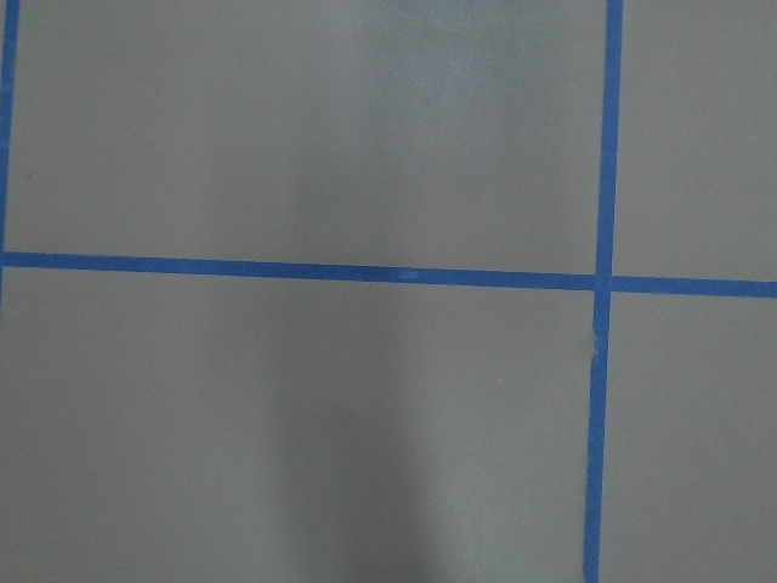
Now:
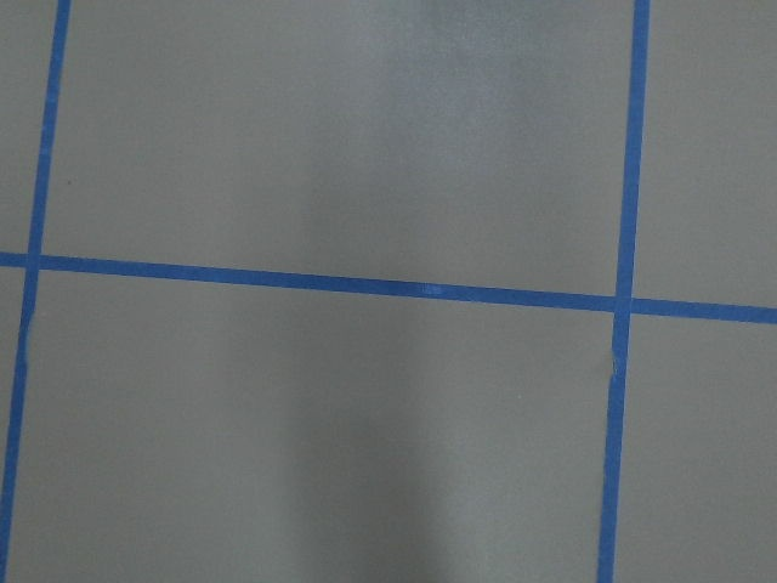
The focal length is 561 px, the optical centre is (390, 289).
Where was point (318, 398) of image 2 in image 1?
[297, 389]
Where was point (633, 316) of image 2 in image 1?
[613, 294]
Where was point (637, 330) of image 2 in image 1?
[618, 309]
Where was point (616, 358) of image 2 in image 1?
[597, 338]
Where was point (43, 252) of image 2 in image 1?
[5, 248]
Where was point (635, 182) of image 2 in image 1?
[613, 157]
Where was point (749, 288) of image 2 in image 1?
[731, 262]
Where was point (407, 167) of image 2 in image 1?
[379, 148]
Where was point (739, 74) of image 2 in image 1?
[718, 41]
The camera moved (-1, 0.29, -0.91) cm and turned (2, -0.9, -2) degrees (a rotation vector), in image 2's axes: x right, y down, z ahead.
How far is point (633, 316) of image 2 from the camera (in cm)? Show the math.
Match in image 1: (613, 294)
Lens distortion: small
Without the rotation = (613, 294) rotated by (-2, 0.9, 2) degrees = (623, 322)
Disparity in x = 623 − 633 = -10 px
Pixels from centre = 623 − 390 = 233 px
Depth = (focal length × move right − pixels from centre × move ahead) / disparity = (561 × (-1) − 233 × (-0.91)) / (-10) = (-561 − (-212.03)) / (-10) = -348.97 / (-10) = 34.9 cm
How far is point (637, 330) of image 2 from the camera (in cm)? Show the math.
Match in image 1: (618, 309)
Lens distortion: small
Without the rotation = (618, 309) rotated by (-2, 0.9, 2) degrees = (628, 337)
Disparity in x = 628 − 637 = -9 px, too small to triangulate
Depth by eye ≈ 35.6 cm
